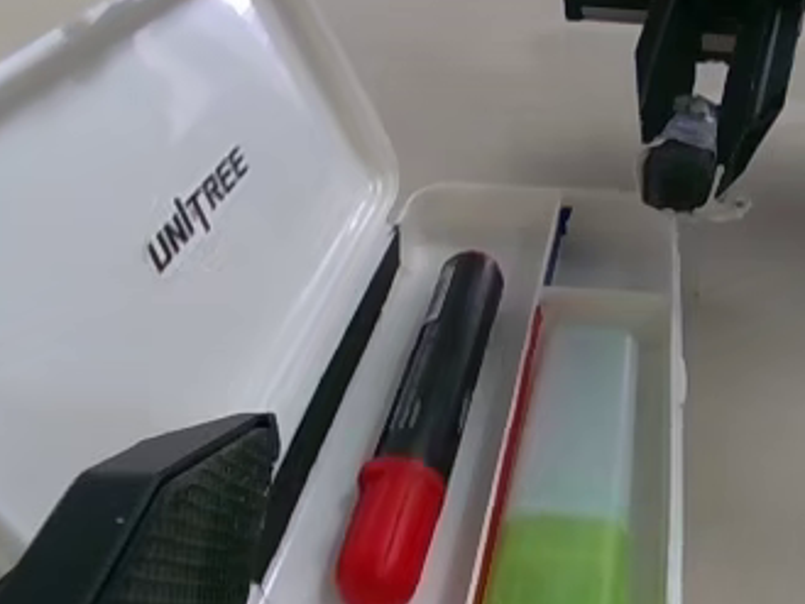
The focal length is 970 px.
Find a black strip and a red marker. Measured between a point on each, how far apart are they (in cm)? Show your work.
Black strip: at (309, 436), depth ≈ 21.4 cm
Red marker: at (402, 485), depth ≈ 19.8 cm
Offset in the image plane ≈ 2.5 cm
Depth offset = 21.4 - 19.8 = 1.6 cm
Straight-line distance = sqrt(offset in the image plane^2 + depth offset^2) = sqrt(2.5^2 + 1.6^2) = 3.0 cm
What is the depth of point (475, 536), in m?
0.201
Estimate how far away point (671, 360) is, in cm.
23.4
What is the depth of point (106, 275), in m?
0.174
